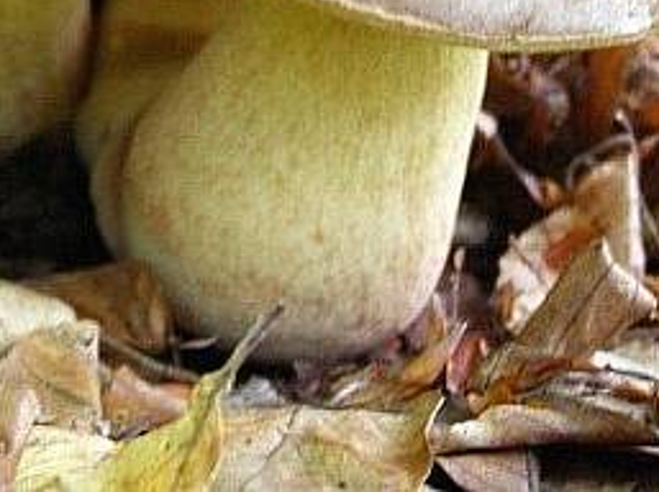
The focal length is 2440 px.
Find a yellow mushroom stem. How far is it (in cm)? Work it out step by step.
Location: (303, 178)
Edge pixels: (175, 301), (452, 44)
Size in the image = sqrt((452 - 175)^2 + (301 - 44)^2) = 378 px
Real size ≈ 5.7 cm
Distance from the camera = focal length * real size / size in the image = 2440 * 5.7 / 378 = 36.8 cm
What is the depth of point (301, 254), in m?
0.369
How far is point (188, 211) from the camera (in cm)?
37.4
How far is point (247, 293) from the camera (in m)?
0.372
